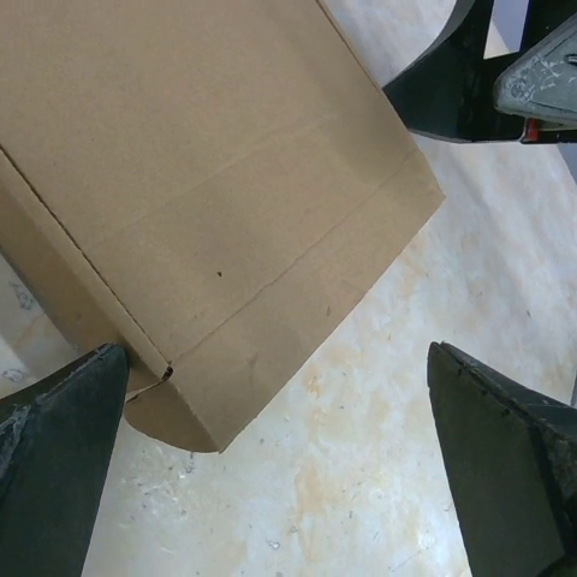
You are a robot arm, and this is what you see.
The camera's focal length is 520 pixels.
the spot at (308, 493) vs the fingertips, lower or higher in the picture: lower
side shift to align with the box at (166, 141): left by 1.4 in
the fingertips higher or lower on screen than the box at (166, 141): lower
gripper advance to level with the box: 2.6 in
